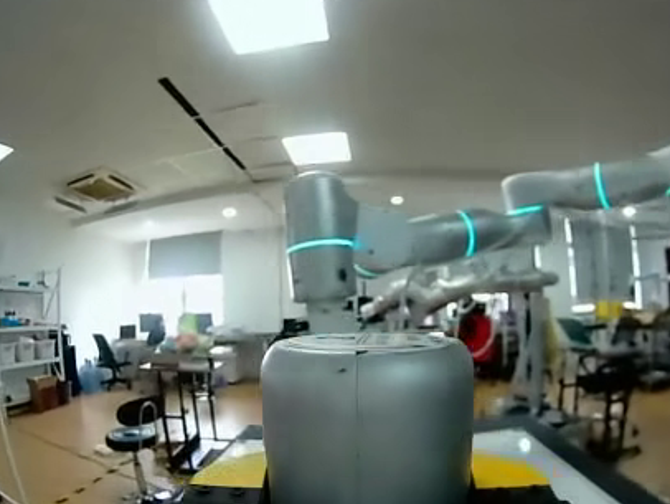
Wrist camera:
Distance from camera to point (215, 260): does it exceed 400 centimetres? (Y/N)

Y

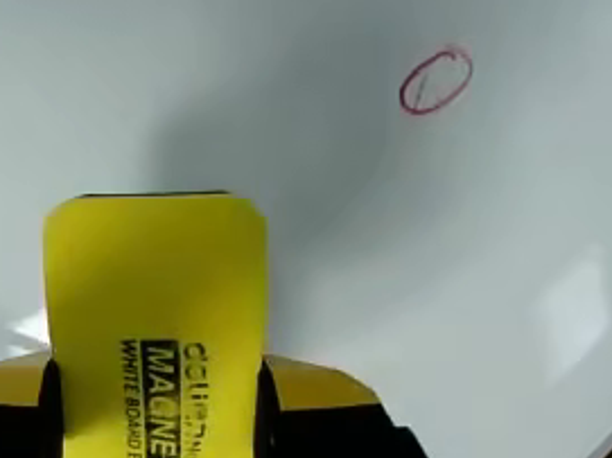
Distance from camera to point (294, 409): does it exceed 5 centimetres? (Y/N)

Y

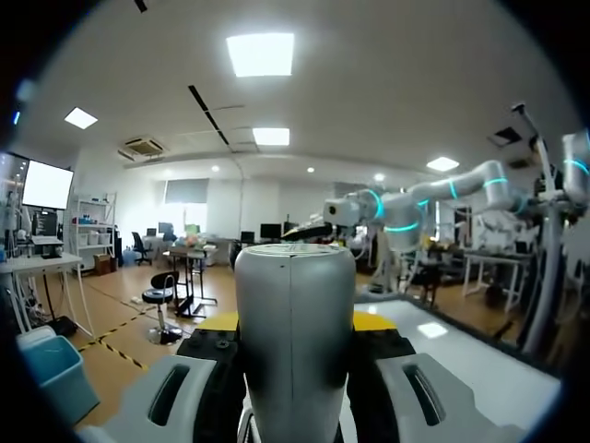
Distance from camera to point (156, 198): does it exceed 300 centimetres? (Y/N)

Y

